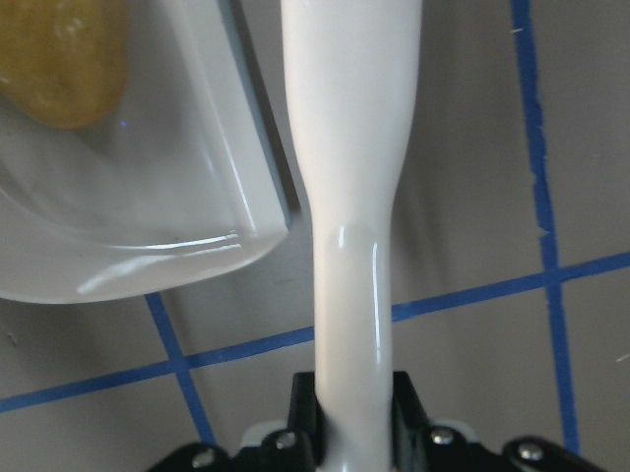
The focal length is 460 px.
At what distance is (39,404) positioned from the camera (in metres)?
0.307

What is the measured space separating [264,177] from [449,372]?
0.169 m

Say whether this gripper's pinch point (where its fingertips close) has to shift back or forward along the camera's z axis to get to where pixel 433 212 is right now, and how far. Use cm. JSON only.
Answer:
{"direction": "forward", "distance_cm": 10.2}

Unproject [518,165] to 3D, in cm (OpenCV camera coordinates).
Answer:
(11.2, -4.0, 25.4)

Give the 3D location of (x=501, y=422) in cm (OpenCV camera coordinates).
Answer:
(12.3, 12.3, 30.2)

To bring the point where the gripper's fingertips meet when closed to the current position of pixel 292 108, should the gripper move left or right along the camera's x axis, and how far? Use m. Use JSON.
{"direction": "left", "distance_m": 0.019}

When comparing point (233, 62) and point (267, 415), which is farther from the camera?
point (267, 415)

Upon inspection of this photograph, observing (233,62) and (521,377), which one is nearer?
(233,62)

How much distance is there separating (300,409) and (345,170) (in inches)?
2.76

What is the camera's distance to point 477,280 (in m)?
0.274

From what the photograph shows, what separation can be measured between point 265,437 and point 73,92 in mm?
202

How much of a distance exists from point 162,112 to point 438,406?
24.8cm

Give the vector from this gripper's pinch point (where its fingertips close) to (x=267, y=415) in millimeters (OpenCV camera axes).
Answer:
(-45, 61, 145)

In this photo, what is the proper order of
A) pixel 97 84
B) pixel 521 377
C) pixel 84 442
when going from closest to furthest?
pixel 97 84 → pixel 521 377 → pixel 84 442

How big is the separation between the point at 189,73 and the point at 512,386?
0.272 meters

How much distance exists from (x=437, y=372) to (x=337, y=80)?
22.1 cm

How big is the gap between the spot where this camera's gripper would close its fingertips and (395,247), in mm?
125

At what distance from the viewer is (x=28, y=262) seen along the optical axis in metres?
0.278

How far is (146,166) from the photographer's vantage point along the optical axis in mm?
259

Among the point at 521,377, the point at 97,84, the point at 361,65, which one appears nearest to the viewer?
the point at 361,65

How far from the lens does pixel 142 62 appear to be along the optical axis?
9.57 inches

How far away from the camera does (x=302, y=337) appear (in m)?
0.288

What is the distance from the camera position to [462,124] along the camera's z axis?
0.248 metres

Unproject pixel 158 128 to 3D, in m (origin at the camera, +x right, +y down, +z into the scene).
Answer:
(-0.087, -0.061, 0.253)

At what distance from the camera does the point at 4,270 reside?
0.919 ft

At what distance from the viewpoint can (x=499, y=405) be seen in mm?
298

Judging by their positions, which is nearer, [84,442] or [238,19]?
[238,19]
